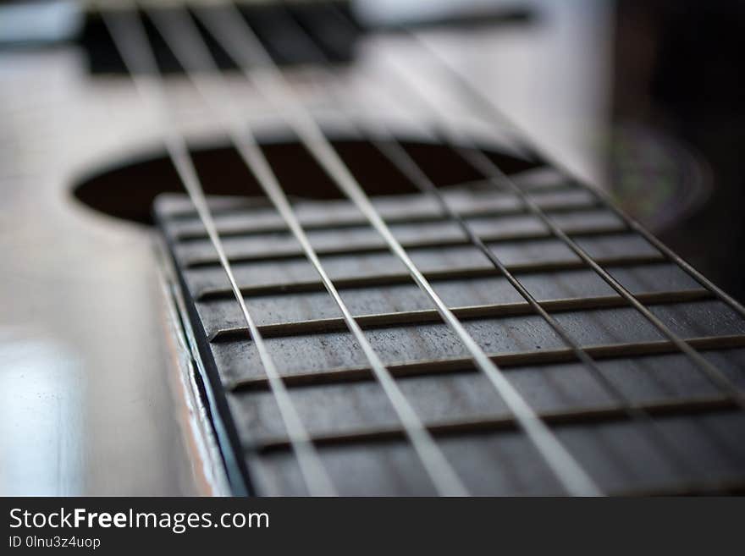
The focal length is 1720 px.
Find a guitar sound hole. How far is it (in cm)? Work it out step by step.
Location: (287, 167)
Edge pixels: (74, 190), (534, 163)
Span in pixels = √((534 - 74)² + (190 - 163)²) = 461 px
Actual span ≈ 7.0 cm
Distance = focal length · actual span / span in pixels = 1720 · 7.0 / 461 = 26.1 cm
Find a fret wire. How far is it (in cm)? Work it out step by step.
Location: (459, 311)
Edge pixels: (208, 338), (713, 294)
Span in pixels = √((713 - 208)² + (338 - 294)²) = 507 px
Actual span ≈ 5.7 cm
Distance = focal length · actual span / span in pixels = 1720 · 5.7 / 507 = 19.3 cm
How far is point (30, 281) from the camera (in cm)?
21.3
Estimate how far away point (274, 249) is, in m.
0.214
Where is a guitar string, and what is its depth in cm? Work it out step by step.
Location: (273, 189)
Edge pixels: (157, 9), (455, 493)
Span in pixels = √((455 - 157)² + (493 - 9)²) = 568 px
Actual span ≈ 8.2 cm
Distance = focal length · actual span / span in pixels = 1720 · 8.2 / 568 = 24.8 cm
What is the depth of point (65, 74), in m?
0.283
